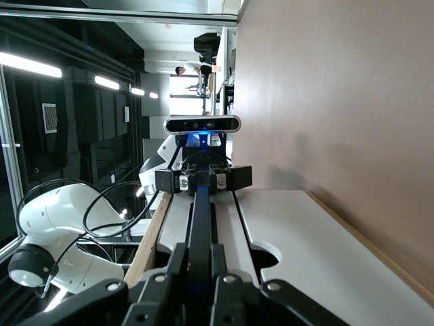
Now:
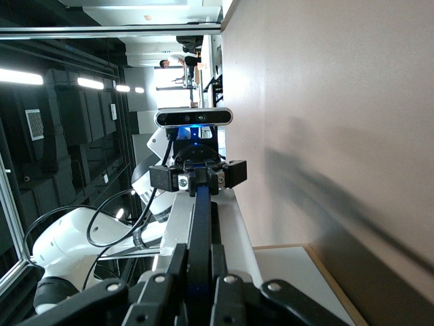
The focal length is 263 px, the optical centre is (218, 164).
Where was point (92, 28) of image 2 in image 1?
[112, 11]
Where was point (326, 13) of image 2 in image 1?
out of view
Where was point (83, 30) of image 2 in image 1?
[103, 13]
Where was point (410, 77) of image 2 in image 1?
out of view
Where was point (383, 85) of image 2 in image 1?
out of view
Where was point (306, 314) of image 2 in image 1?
on the gripper
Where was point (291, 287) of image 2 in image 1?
on the gripper
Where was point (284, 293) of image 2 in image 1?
on the gripper
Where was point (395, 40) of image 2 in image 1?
out of view
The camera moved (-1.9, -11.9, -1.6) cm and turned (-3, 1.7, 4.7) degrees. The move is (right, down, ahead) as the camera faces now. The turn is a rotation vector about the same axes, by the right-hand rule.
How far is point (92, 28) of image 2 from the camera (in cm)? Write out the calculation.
Match in image 1: (112, 11)
Lens distortion: small
Corrected for the turn = (112, 11) rotated by (3, -1.7, -4.7) degrees = (86, 0)
Shift in y = 0 - 28 = -28 px
Pixels from centre = 0 - 164 = -164 px
Depth = (focal length × move down - pixels from centre × move ahead) / shift = (263 × (-11.9) - (-164) × (-1.6)) / (-28) = (-3129.7 - 262.4) / (-28) = -3392.1 / (-28) = 121.1 cm
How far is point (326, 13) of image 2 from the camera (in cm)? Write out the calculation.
Match in image 1: out of view, so can't triangulate
Depth by eye ≈ 30.7 cm
